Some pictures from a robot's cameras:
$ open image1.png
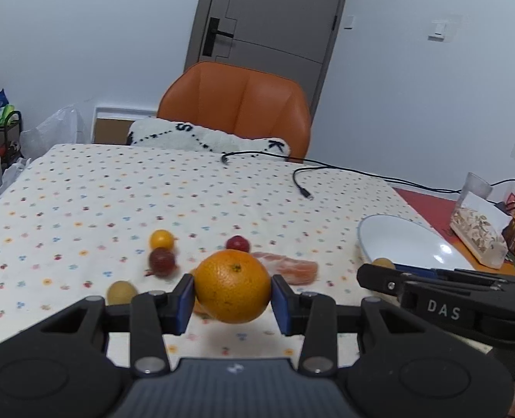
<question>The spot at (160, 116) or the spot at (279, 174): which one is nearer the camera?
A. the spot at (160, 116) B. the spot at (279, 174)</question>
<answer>B. the spot at (279, 174)</answer>
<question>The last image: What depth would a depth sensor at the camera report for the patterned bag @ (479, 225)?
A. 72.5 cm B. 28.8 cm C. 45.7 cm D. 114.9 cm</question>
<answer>C. 45.7 cm</answer>
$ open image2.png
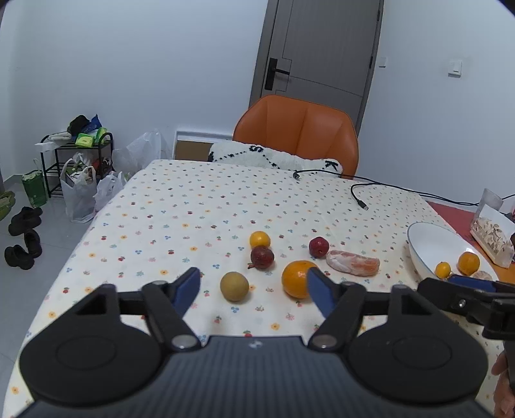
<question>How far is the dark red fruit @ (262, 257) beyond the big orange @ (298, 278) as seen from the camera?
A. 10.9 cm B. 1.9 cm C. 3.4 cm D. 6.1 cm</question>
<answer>C. 3.4 cm</answer>
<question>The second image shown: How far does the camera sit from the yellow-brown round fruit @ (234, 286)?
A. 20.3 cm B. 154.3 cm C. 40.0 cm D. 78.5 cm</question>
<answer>A. 20.3 cm</answer>
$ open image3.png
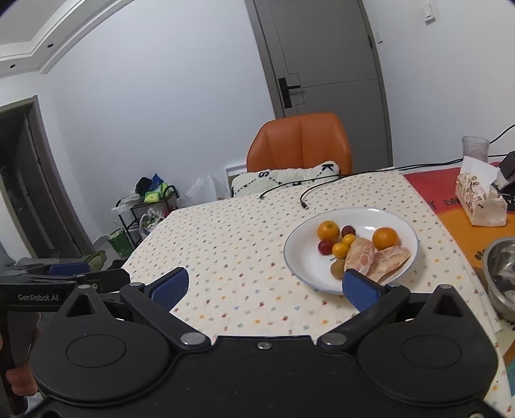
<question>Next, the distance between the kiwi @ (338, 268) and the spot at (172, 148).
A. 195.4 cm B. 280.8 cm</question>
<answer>A. 195.4 cm</answer>
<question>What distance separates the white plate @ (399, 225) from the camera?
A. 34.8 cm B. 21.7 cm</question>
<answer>A. 34.8 cm</answer>
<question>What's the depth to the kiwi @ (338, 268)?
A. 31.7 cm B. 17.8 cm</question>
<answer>A. 31.7 cm</answer>
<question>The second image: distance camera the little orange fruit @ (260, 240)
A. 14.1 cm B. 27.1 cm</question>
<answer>B. 27.1 cm</answer>
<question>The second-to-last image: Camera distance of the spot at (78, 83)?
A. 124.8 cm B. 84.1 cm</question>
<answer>A. 124.8 cm</answer>
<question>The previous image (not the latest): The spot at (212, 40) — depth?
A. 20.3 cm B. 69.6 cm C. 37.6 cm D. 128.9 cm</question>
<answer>D. 128.9 cm</answer>
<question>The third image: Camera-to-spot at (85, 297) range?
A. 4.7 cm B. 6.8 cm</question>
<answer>B. 6.8 cm</answer>
